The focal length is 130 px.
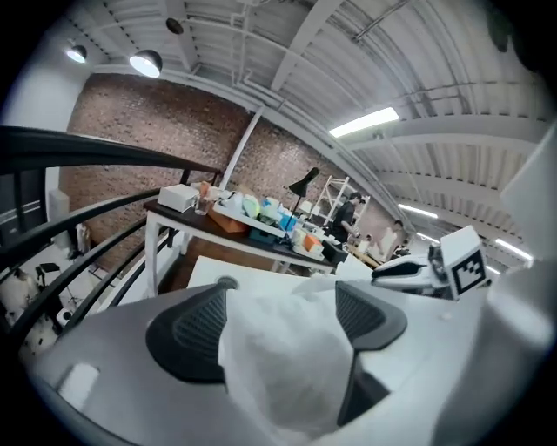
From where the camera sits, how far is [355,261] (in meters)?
1.186

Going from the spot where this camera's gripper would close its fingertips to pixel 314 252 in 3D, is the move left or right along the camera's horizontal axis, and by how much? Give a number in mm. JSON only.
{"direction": "right", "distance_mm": 203}

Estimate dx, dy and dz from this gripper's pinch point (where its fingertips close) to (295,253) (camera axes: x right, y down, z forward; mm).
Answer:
(71, 142, 631)

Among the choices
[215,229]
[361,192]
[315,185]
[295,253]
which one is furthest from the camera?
[361,192]

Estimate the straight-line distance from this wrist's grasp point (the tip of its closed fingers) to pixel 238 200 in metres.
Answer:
0.558

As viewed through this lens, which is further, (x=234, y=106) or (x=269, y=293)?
(x=234, y=106)

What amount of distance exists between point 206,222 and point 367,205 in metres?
4.490

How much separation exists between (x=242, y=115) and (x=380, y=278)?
3.096m

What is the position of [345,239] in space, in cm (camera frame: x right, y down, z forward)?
(108.6, 34.4, 212.5)

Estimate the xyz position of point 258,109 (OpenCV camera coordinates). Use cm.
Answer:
(-44.6, -216.2, 211.1)

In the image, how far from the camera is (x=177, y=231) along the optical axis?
1187mm

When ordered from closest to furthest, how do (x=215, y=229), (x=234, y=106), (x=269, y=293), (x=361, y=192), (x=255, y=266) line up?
(x=269, y=293) → (x=215, y=229) → (x=255, y=266) → (x=234, y=106) → (x=361, y=192)

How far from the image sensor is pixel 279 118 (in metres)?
2.351

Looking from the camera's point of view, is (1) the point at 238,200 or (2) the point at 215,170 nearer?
(1) the point at 238,200

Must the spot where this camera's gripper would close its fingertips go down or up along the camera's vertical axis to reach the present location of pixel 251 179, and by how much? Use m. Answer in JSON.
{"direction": "up", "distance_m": 0.892}

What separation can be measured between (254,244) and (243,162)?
230.2 centimetres

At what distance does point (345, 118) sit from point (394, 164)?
5.546ft

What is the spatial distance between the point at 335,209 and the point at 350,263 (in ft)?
7.837

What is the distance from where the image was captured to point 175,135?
6.174 ft

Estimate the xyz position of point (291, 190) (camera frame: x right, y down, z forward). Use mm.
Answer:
(68, -198, 867)

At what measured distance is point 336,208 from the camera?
3.213 m

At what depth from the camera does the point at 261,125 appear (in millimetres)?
2332

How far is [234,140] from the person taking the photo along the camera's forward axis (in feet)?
7.494

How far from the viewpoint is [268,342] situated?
199mm

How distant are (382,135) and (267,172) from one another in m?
2.142

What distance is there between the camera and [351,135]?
2328 millimetres

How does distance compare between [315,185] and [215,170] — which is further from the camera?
[315,185]
